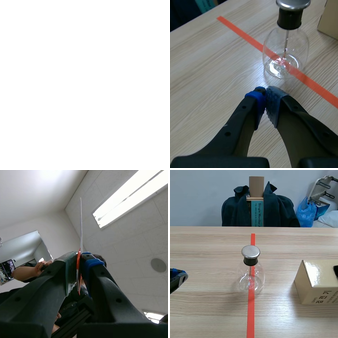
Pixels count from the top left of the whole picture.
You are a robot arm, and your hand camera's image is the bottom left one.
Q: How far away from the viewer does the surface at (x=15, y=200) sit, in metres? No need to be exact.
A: 1.73 metres
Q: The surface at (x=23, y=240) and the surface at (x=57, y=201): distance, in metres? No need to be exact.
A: 0.92 metres
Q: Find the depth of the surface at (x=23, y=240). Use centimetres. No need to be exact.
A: 247 centimetres
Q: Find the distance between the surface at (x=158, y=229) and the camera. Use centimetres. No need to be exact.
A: 134 centimetres
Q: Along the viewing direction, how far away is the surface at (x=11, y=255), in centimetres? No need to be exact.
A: 244 centimetres
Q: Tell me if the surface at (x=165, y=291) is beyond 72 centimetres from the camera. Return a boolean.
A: True
